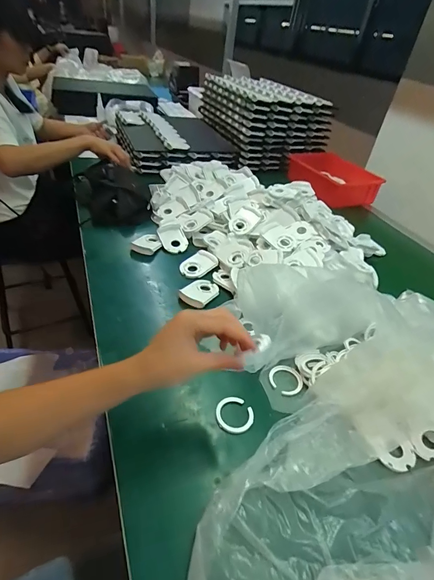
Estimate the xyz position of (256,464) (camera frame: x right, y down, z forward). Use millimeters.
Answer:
(47, 207, 394)

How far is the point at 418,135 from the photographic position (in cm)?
166.3

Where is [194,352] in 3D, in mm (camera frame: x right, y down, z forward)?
(-24, 66, 351)

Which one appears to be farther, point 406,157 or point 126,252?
point 406,157

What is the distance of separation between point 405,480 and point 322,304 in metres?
0.260

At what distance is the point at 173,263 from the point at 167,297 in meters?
0.119

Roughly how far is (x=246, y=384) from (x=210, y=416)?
7.3cm

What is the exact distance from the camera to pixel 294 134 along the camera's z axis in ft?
4.209

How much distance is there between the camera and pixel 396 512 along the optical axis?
1.208 feet

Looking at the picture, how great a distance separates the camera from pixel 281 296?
1.802 feet

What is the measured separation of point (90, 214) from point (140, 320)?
1.350 feet

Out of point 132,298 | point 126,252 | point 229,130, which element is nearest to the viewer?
point 132,298

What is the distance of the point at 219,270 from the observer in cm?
72.0

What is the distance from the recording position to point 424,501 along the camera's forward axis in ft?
1.272

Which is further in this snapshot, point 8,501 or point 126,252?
point 8,501

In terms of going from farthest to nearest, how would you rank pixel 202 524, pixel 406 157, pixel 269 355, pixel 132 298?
pixel 406 157 > pixel 132 298 > pixel 269 355 > pixel 202 524

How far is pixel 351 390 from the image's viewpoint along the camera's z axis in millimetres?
449

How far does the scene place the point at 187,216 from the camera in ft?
2.806

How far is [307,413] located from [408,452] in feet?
0.482

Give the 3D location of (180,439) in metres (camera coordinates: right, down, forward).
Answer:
(-0.048, 0.194, 0.431)

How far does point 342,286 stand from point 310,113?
966mm

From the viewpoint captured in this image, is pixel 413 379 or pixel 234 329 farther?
pixel 413 379

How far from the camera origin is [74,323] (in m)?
1.528
